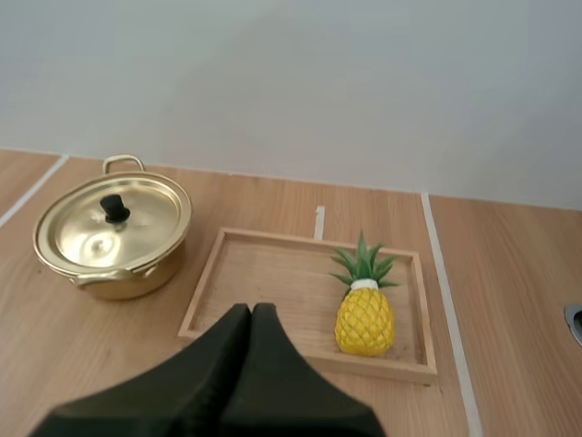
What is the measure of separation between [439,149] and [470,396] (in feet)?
1.076

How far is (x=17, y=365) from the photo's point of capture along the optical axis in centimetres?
35.9

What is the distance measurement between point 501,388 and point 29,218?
2.067ft

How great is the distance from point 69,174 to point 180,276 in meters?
0.300

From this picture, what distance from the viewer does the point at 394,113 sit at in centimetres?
48.9

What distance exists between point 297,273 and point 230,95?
265 mm

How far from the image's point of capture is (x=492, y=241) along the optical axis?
503 millimetres

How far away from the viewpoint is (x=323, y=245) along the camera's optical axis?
46.0cm

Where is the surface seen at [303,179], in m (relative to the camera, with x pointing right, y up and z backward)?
(0.021, 0.064, -0.589)

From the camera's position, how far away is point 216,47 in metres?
0.459

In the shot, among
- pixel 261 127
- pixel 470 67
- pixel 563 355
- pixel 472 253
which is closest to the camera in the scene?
pixel 563 355

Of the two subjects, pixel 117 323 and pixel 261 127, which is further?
pixel 261 127

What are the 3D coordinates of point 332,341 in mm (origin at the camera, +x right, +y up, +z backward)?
(44, -131, -379)

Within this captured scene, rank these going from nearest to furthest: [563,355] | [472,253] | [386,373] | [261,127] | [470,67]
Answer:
[386,373] → [563,355] → [470,67] → [472,253] → [261,127]

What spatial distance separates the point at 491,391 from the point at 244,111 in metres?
0.455

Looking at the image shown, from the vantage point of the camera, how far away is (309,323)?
39.3 centimetres

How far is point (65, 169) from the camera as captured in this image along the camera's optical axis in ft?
1.946

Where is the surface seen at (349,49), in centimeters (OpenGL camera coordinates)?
(7.1, 20.8, -43.9)

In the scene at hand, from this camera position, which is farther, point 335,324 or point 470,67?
point 470,67

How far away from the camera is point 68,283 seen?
432 mm

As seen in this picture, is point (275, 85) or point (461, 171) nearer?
point (275, 85)

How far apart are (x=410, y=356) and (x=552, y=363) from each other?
0.155 metres

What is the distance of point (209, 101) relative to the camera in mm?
514
